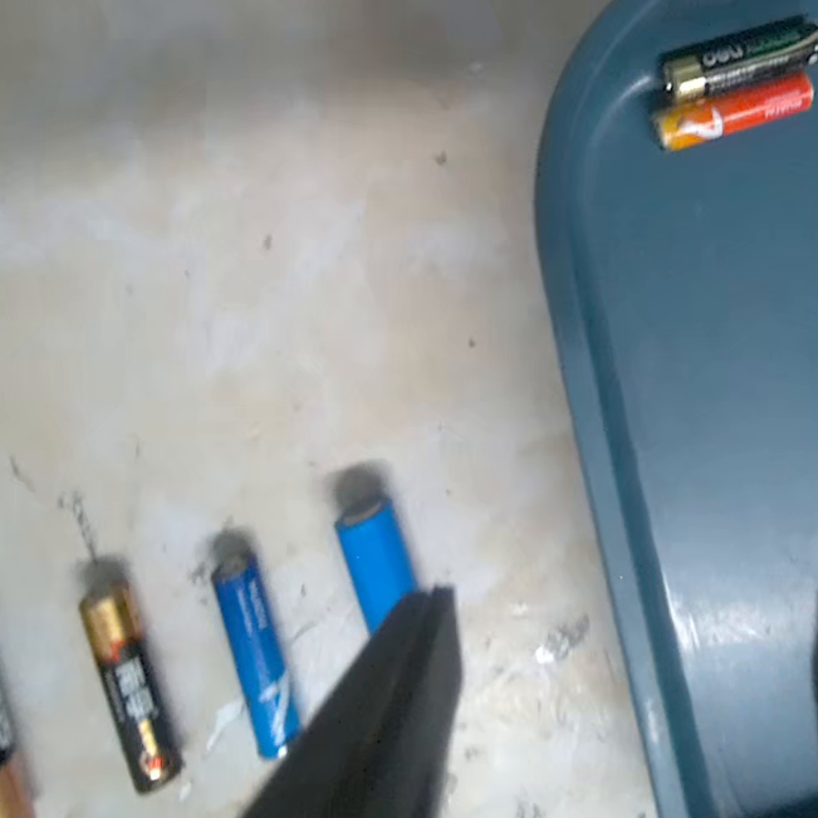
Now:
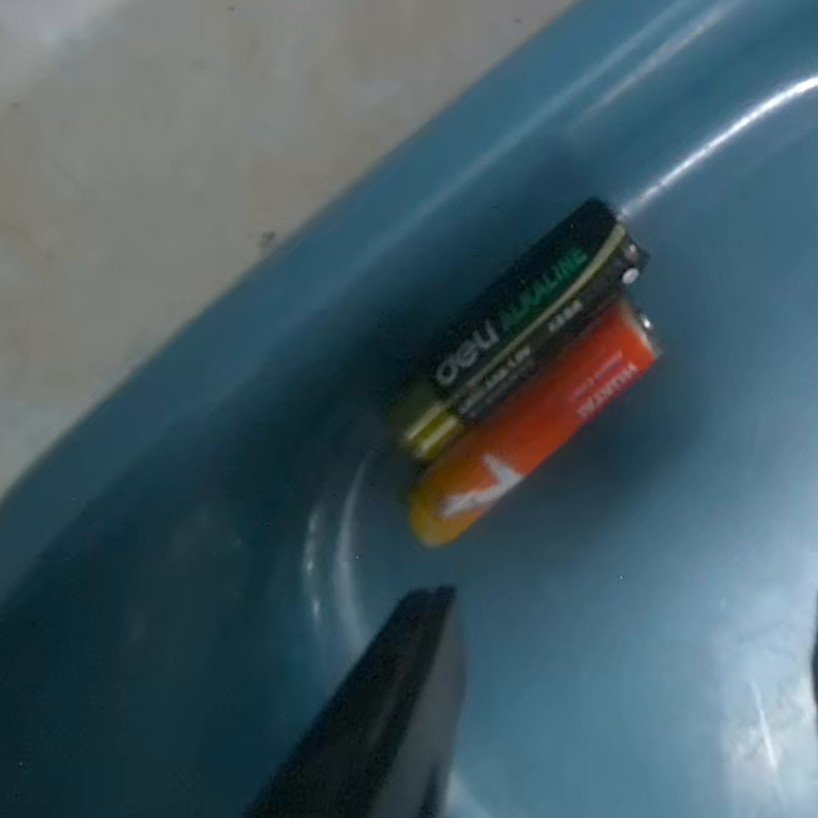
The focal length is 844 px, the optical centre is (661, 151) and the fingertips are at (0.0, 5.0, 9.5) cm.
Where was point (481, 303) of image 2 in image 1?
[735, 35]
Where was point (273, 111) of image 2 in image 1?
out of view
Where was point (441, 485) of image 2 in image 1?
[684, 115]
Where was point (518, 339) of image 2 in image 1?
[752, 60]
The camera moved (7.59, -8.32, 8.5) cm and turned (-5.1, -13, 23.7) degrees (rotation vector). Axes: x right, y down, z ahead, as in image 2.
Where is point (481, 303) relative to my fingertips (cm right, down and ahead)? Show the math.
Same point in image 1: (735, 35)
Lens distortion: small
With the camera's turn undone = (735, 35) rotated by (5.1, 13, -23.7) degrees = (860, -109)
Shift in y = -109 - 303 = -412 px
Pixels from centre = -109 - 151 = -260 px
Depth = (focal length * move down - pixels from centre * move ahead) / shift = (844 * (-8.32) - (-260) * 8.5) / (-412) = (-7022.08 - (-2210)) / (-412) = -4812.08 / (-412) = 11.7 cm
Right of the camera = (x - centre x) * depth / focal length = (481 - 661) * 11.7 / 844 = -2.5 cm
Down from the camera = (y - centre y) * depth / focal length = (303 - 151) * 11.7 / 844 = 2.1 cm
Offset = (right, down, depth) - fingertips = (-2.5, 2.1, 11.7) - (0.0, 5.0, 9.5) = (-2.5, -2.9, 2.2) cm
If I closed now, would that point be between the fingertips? no
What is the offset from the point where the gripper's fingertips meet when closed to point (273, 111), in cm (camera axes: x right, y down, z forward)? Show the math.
Same point in image 1: out of view, so can't triangulate
Estimated depth ~ 13.1 cm
Right of the camera = (x - centre x) * depth / focal length = (273 - 661) * 13.1 / 844 = -6.0 cm
Down from the camera = (y - centre y) * depth / focal length = (111 - 151) * 13.1 / 844 = -0.6 cm
Offset = (right, down, depth) - fingertips = (-6.0, -0.6, 13.1) - (0.0, 5.0, 9.5) = (-6.0, -5.6, 3.6) cm
If I closed now, would that point be between the fingertips? no
